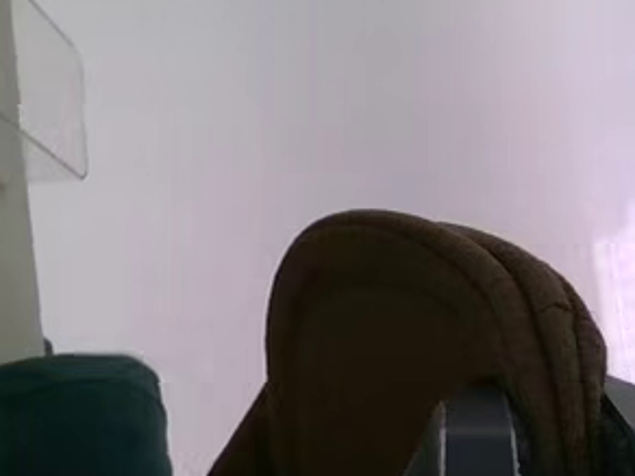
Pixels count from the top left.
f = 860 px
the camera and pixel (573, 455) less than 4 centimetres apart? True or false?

False

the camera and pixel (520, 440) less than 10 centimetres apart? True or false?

True

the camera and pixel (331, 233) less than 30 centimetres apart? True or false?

True

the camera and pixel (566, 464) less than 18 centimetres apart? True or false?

True

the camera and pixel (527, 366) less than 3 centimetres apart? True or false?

False

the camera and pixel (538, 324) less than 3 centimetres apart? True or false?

False

